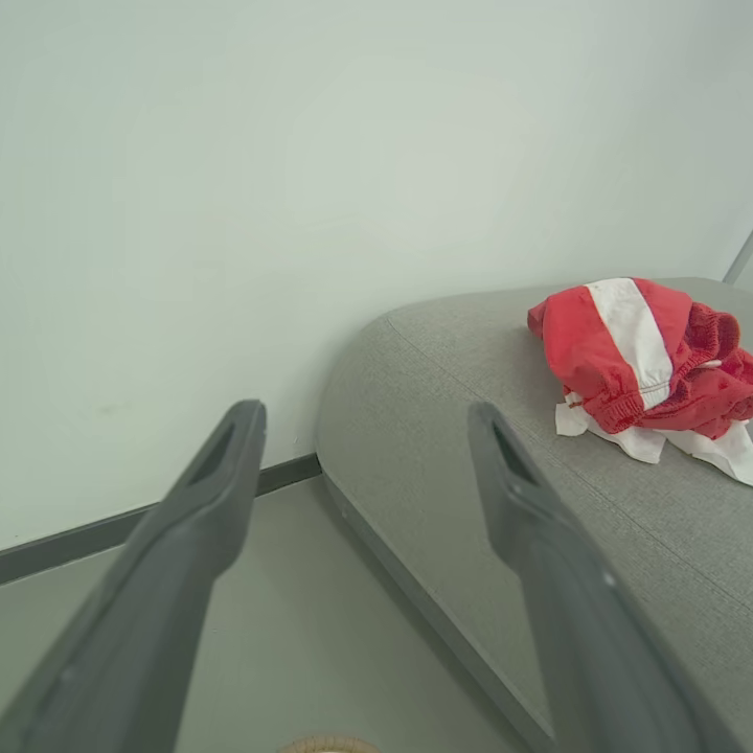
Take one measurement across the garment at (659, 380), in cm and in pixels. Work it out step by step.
True span ≈ 14.5 cm
Edges: (641, 461), (680, 291)
Span in the image = sqrt((680 - 641)^2 + (461 - 291)^2) = 174 px
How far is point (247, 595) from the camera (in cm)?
61.2
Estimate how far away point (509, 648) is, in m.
0.468
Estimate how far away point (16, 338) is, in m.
0.422
